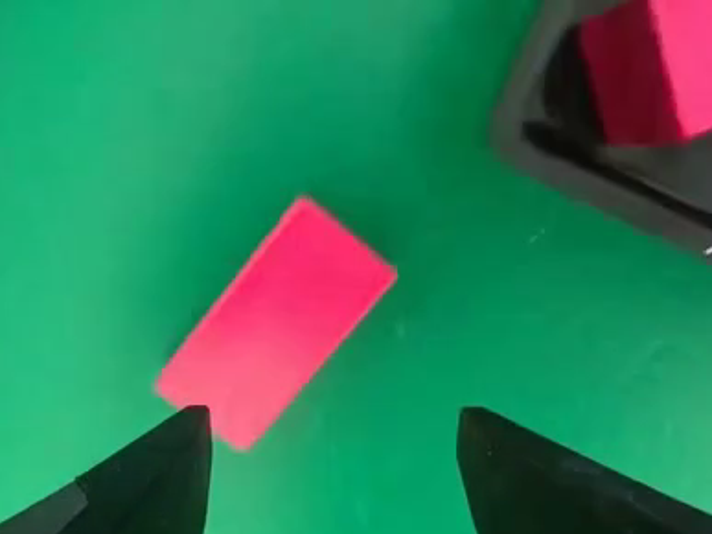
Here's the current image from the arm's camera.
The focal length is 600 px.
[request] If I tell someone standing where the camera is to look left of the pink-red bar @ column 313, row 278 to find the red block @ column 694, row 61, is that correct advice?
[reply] No
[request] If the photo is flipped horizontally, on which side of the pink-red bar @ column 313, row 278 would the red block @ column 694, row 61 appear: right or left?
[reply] Left
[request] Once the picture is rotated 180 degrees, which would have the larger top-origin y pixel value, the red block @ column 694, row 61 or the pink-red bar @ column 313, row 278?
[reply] The red block
